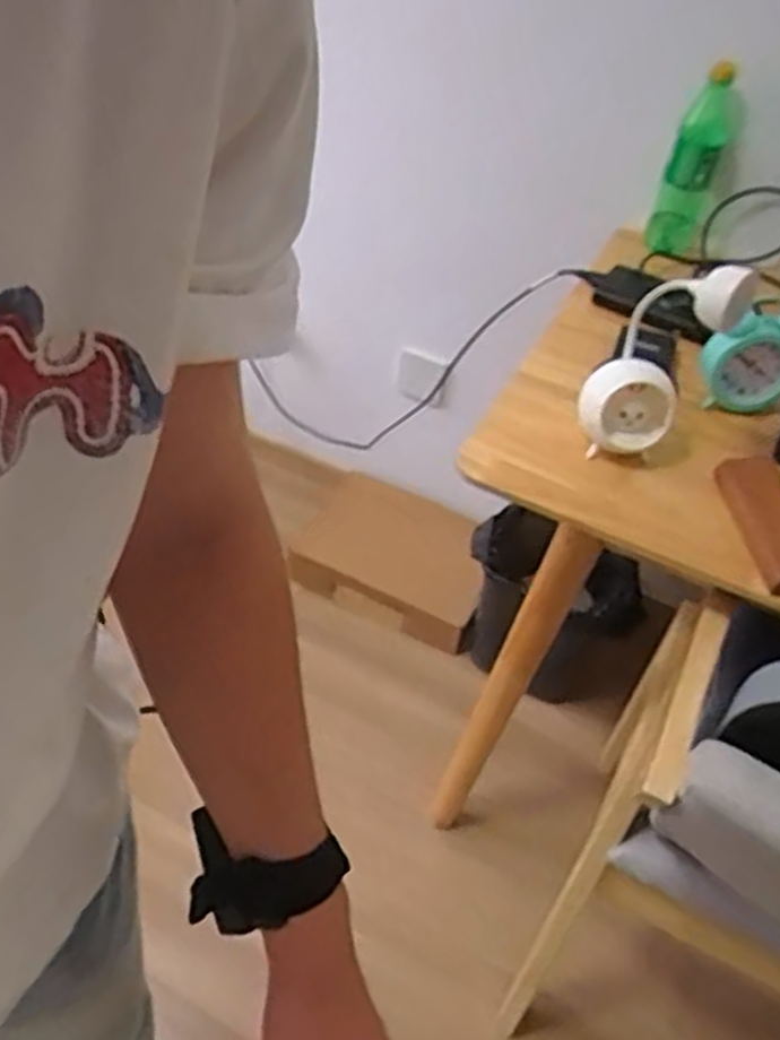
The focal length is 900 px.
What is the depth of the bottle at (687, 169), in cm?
115.0
